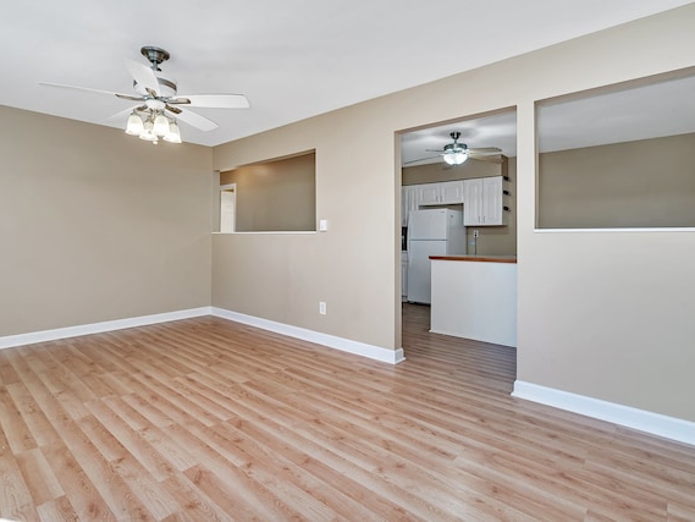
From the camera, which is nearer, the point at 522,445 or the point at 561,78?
the point at 522,445

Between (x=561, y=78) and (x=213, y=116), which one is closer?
(x=561, y=78)

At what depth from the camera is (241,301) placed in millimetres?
5065

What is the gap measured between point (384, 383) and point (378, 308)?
0.79m

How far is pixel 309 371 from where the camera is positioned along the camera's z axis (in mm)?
3245

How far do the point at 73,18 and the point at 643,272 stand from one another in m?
3.81

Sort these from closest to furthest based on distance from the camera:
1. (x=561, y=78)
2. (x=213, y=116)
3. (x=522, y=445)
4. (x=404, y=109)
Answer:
(x=522, y=445)
(x=561, y=78)
(x=404, y=109)
(x=213, y=116)

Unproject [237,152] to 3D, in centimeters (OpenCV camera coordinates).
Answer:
(-151, -149, 505)

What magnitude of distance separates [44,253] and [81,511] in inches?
139

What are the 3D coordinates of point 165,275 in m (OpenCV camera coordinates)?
(-2.50, 0.20, 5.02)

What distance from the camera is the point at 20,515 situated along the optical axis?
4.87 feet

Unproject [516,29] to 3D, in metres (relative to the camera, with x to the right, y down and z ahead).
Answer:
(1.06, -1.46, 2.38)

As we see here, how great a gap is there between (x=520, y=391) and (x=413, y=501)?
4.86 feet

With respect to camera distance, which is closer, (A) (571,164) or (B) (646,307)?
(B) (646,307)

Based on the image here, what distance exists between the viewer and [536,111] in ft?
8.94

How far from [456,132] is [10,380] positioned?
16.5ft

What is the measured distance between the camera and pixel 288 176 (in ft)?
18.7

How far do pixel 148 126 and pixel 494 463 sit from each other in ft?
10.2

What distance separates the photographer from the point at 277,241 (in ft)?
15.0

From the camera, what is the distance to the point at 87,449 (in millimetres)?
1967

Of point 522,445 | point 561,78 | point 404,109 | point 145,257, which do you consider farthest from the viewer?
point 145,257

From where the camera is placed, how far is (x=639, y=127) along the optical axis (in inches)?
174

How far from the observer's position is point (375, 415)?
245 cm
